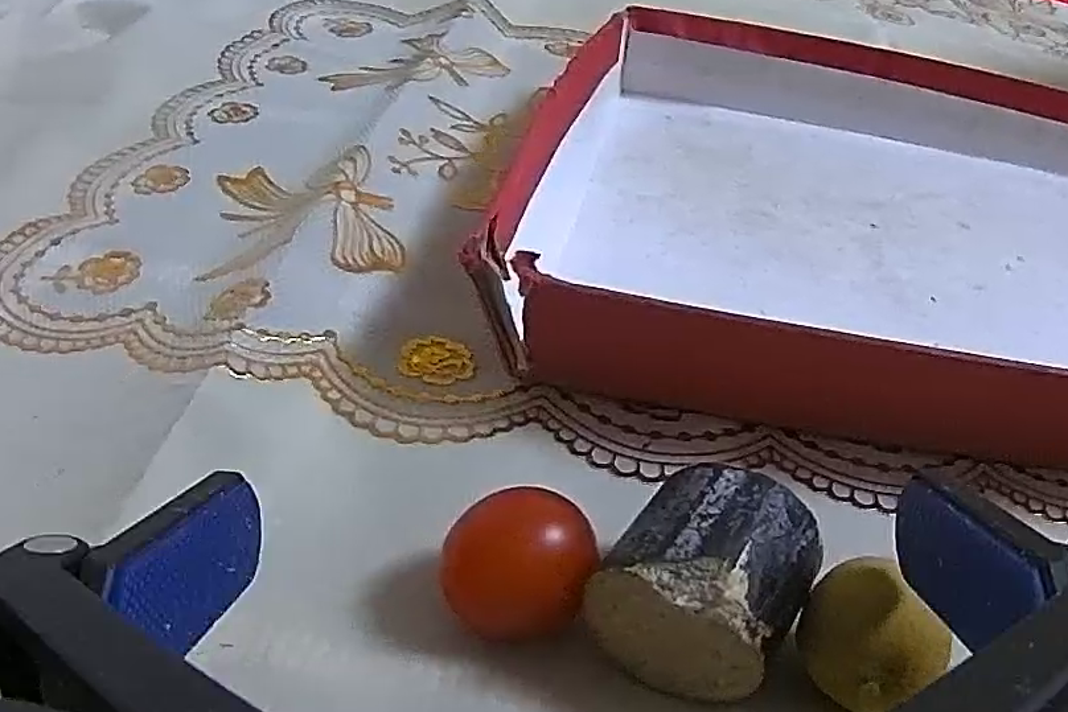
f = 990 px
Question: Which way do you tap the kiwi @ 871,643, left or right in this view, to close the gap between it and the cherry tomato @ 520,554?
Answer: left

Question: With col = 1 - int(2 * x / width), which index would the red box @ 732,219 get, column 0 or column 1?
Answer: column 0

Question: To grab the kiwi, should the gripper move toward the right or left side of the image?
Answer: right

